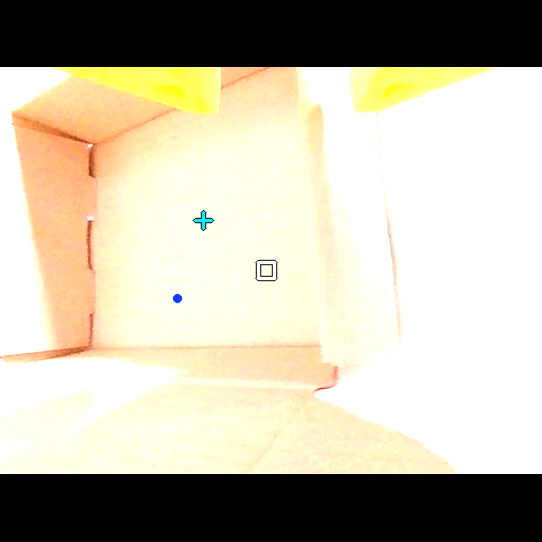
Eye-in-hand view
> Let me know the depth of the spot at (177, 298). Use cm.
The spot at (177, 298) sits about 17.7cm away.
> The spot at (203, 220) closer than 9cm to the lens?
no
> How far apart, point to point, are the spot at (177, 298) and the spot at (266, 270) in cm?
~4.5cm
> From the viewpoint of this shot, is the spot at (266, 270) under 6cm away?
no
